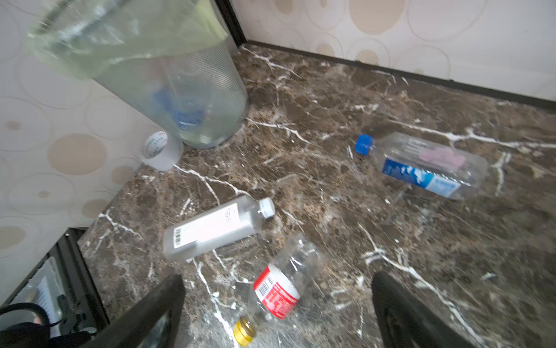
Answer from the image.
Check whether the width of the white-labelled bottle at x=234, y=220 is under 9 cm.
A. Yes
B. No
A. Yes
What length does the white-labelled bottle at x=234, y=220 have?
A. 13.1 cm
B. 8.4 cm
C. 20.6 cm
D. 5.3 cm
C. 20.6 cm
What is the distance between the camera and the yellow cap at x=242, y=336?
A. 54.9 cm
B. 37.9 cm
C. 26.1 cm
C. 26.1 cm
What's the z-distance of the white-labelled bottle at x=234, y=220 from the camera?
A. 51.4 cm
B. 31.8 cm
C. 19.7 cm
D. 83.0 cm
B. 31.8 cm
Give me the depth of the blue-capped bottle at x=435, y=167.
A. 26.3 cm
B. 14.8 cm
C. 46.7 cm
A. 26.3 cm
